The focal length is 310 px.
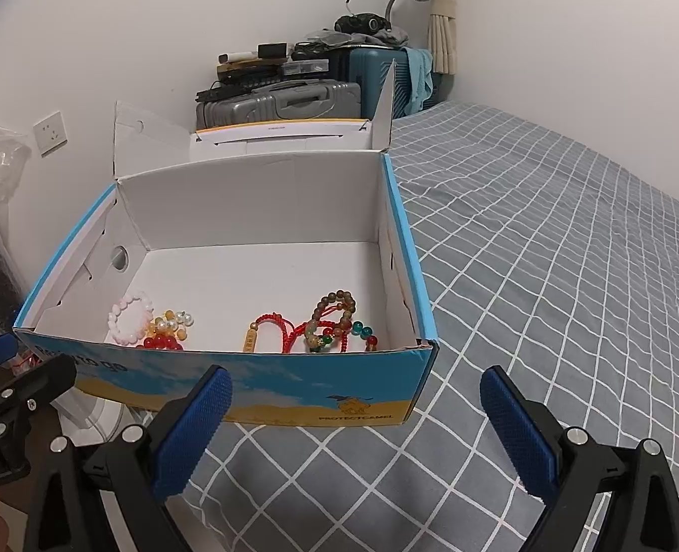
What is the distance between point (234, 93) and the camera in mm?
672

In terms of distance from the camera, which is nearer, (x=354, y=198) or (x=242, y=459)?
(x=242, y=459)

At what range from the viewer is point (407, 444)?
0.203 metres

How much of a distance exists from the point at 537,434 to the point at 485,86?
1.315 m

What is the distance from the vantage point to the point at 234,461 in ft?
0.663

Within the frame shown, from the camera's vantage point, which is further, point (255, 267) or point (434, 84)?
point (434, 84)

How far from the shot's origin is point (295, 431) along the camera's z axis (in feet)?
0.713

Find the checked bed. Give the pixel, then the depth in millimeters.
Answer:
[577, 259], 393 millimeters

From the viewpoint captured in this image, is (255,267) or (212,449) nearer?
(212,449)

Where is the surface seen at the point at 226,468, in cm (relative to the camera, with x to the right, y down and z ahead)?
(-9.2, 15.1, 19.9)

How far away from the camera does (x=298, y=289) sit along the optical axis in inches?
12.82

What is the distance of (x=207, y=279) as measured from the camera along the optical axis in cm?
34.2

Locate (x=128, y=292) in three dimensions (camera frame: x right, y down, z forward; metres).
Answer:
(-0.273, 0.019, 0.331)

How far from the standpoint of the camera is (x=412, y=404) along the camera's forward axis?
0.623ft

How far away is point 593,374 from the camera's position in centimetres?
23.3

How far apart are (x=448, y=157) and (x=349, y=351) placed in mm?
606

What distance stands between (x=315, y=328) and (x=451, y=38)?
3.943 feet

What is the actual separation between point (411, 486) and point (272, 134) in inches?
21.65
